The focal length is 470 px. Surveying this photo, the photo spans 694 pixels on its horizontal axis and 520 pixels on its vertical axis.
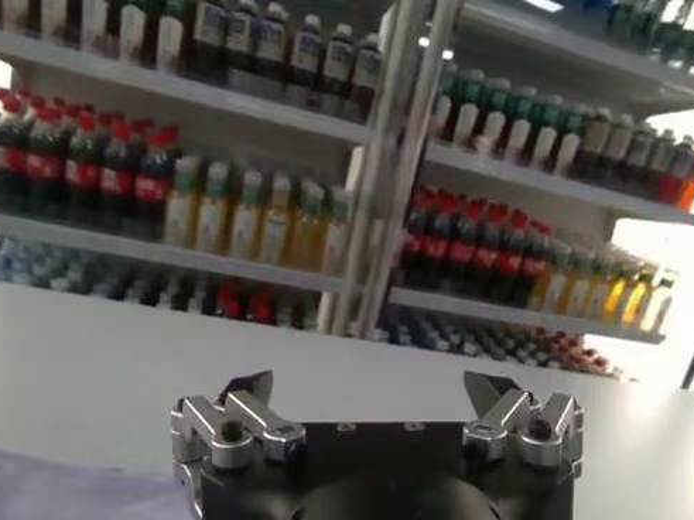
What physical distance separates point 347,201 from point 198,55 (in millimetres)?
450

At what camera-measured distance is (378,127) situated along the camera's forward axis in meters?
1.08

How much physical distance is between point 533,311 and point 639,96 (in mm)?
757

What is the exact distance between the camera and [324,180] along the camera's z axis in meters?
1.37

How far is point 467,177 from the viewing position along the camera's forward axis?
1.50 m

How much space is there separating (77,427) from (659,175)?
1.47 metres

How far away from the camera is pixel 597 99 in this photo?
149.4 cm

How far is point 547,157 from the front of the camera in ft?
4.00

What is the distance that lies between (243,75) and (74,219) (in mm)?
482

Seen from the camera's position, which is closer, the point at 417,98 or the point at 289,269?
the point at 417,98

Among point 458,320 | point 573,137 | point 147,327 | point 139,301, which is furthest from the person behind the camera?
point 458,320

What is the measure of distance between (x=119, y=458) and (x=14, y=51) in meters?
0.96

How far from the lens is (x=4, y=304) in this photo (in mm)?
455

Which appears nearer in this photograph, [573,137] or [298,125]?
[298,125]

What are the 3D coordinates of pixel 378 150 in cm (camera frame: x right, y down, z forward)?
(7.0, -24.6, 105.5)

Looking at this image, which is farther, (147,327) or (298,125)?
(298,125)

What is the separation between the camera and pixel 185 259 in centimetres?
103.1

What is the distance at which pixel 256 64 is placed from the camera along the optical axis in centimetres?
103.3

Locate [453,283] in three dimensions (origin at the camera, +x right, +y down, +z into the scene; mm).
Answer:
(274, 60, 1210)

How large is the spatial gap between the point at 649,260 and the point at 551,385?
1118mm

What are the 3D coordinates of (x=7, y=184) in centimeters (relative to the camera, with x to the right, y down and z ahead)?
(-70.7, -15.7, 95.8)

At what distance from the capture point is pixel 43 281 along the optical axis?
1037 mm

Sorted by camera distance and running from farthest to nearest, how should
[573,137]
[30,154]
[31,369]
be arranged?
[573,137], [30,154], [31,369]
